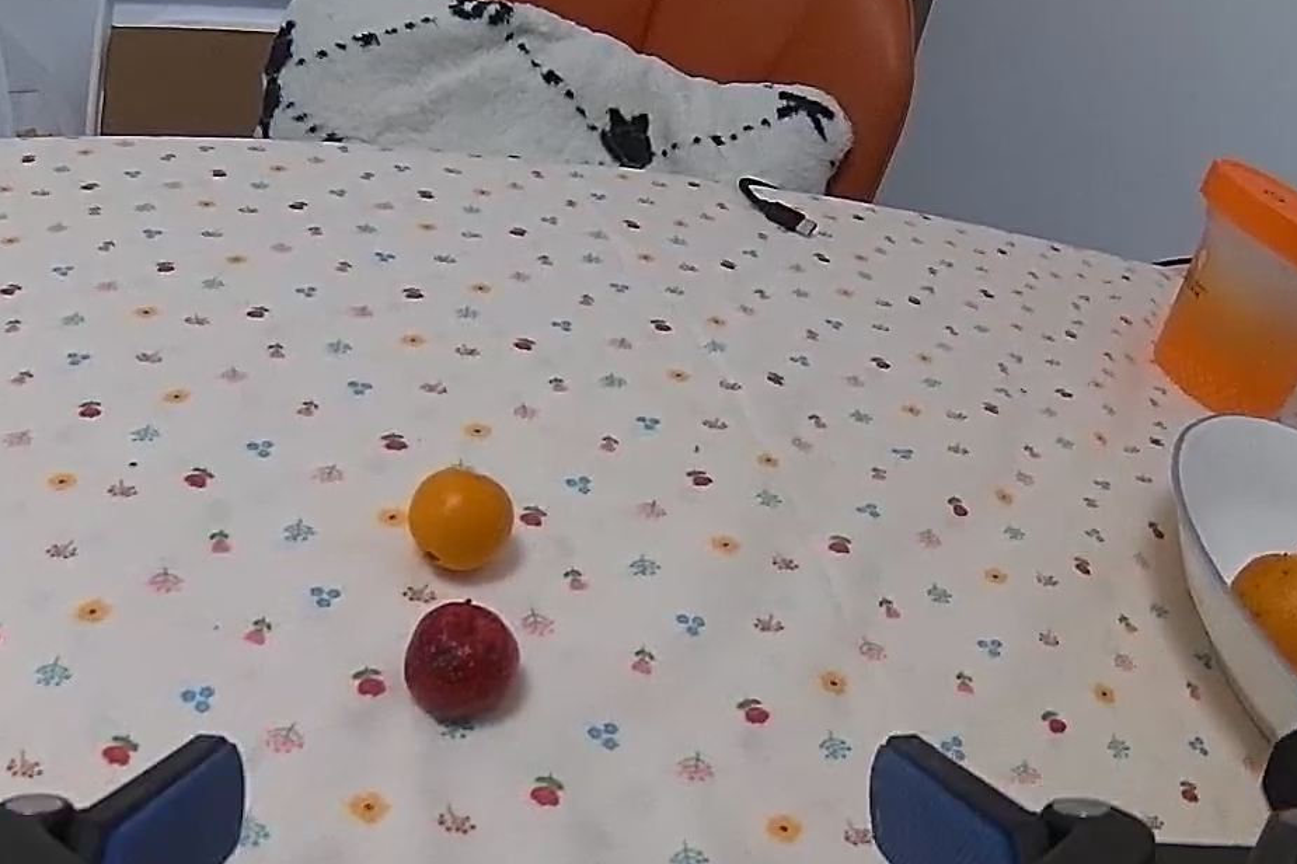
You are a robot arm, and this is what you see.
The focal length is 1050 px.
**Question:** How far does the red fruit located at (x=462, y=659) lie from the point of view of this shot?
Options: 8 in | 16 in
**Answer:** 8 in

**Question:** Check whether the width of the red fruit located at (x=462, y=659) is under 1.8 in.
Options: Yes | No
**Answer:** Yes

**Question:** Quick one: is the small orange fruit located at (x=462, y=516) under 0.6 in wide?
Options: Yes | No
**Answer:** No

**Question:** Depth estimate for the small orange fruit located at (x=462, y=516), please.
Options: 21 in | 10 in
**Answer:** 10 in

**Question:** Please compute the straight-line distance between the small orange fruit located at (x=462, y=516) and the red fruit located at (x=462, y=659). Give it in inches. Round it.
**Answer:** 2 in

